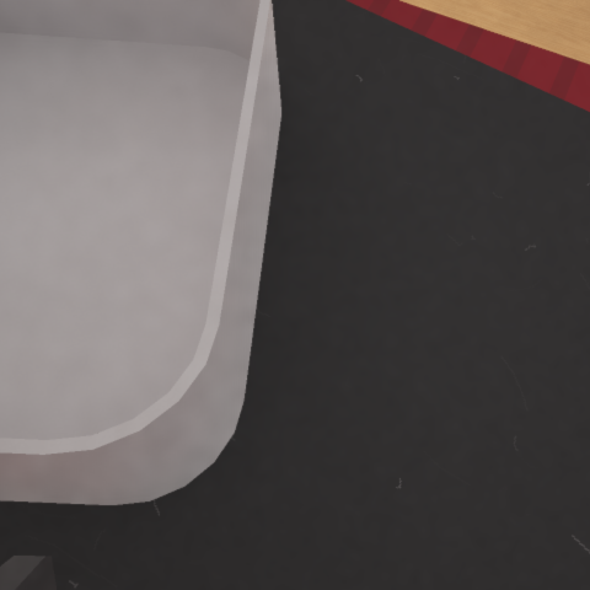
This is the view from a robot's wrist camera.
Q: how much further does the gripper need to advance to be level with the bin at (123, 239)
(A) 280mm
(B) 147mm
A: (B) 147mm
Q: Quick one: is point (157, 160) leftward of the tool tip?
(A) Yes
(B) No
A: (A) Yes
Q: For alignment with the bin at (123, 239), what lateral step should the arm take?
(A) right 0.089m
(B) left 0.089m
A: (B) left 0.089m
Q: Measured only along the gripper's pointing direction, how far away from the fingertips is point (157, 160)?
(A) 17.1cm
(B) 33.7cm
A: (A) 17.1cm
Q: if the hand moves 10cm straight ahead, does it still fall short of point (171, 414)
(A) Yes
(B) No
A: (B) No
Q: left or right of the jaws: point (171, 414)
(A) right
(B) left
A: (B) left
